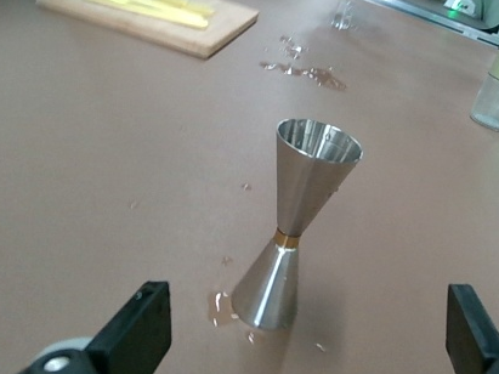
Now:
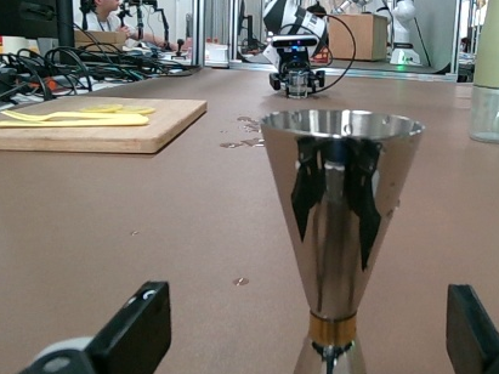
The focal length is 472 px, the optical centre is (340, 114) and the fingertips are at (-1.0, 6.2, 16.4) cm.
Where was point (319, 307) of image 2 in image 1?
[280, 226]
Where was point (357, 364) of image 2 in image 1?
[293, 261]
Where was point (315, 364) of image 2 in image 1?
[272, 253]
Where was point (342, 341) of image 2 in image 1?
[289, 247]
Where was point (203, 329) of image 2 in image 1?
[216, 211]
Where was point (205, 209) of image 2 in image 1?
[235, 122]
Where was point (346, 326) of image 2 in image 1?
[295, 238]
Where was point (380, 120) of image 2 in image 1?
[342, 144]
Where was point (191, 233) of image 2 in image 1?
[221, 140]
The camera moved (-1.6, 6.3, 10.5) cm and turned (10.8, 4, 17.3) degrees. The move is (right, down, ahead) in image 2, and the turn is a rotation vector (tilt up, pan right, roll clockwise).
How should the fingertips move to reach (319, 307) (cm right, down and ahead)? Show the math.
Same point in image 1: (280, 226)
Lens distortion: small
With the camera's turn undone = (280, 226) rotated by (-10.8, -4, -17.3) degrees = (294, 345)
Shift in y = 345 - 307 = 38 px
Pixels from centre = 345 - 114 = 231 px
Depth = (focal length × move down - pixels from centre × move ahead) / shift = (472 × 6.3 - 231 × 10.5) / 38 = (2973.6 - 2425.5) / 38 = 548.1 / 38 = 14.4 cm
Right of the camera = (x - centre x) × depth / focal length = (319 - 340) × 14.4 / 472 = -0.6 cm
Down from the camera = (y - centre y) × depth / focal length = (307 - 114) × 14.4 / 472 = 5.9 cm
From the fingertips = (right, down, depth) - fingertips = (-0.6, 5.9, 14.4) - (-1.0, 6.2, 16.4) = (0.4, -0.3, -2.0) cm
Would the fingertips close on that exact spot? yes
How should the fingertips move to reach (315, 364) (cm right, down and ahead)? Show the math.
Same point in image 1: (272, 253)
Lens distortion: small, but the parallax is too slight for a reliable depth
Depth by eye ≈ 15.0 cm
Right of the camera = (x - centre x) × depth / focal length = (315 - 340) × 15.0 / 472 = -0.8 cm
Down from the camera = (y - centre y) × depth / focal length = (364 - 114) × 15.0 / 472 = 7.9 cm
From the fingertips = (right, down, depth) - fingertips = (-0.8, 7.9, 15.0) - (-1.0, 6.2, 16.4) = (0.2, 1.7, -1.4) cm
Would the fingertips close on that exact spot? maybe
